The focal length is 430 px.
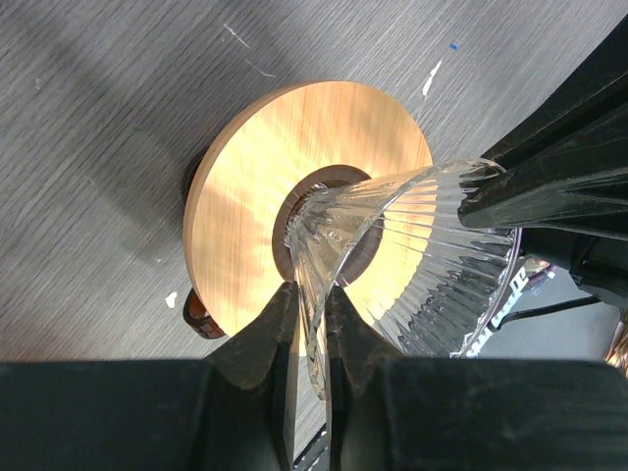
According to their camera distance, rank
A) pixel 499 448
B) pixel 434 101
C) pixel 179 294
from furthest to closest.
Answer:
pixel 434 101, pixel 179 294, pixel 499 448

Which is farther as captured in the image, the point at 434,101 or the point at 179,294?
the point at 434,101

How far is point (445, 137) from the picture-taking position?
13.09 inches

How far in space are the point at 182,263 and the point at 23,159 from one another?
95 mm

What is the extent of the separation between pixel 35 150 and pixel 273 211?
0.399 feet

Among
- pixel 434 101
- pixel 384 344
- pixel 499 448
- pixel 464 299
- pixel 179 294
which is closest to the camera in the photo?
pixel 499 448

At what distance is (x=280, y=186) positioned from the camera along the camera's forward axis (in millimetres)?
158

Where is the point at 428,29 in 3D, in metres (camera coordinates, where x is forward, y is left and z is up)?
(0.289, -0.078, 0.141)

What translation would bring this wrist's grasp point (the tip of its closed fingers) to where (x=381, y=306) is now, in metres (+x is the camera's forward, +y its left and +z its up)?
(0.037, -0.031, -0.013)

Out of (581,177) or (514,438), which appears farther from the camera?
(581,177)

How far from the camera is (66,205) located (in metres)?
0.209

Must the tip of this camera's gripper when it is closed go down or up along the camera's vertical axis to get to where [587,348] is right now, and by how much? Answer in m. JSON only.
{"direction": "down", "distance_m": 0.154}

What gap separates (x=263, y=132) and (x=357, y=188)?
3.8 cm

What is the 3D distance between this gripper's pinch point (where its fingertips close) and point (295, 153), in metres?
0.050

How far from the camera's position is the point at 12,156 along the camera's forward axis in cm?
19.0

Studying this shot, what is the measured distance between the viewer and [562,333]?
57.1 cm

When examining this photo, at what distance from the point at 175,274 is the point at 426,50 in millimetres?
225

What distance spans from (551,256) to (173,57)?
349 millimetres

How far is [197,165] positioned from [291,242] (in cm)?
9.7

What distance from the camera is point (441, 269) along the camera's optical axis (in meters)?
0.177

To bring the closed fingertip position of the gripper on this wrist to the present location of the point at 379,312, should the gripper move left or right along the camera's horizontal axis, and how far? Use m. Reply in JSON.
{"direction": "right", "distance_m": 0.030}

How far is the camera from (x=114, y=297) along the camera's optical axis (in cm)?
23.6

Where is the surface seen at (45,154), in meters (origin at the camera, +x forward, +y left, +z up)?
(0.197, 0.125, 0.038)

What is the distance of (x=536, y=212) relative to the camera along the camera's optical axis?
132 millimetres

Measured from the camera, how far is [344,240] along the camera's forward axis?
0.380ft

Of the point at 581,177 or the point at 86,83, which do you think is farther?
the point at 86,83

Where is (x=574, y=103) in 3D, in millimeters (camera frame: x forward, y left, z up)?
(108, -67, 34)
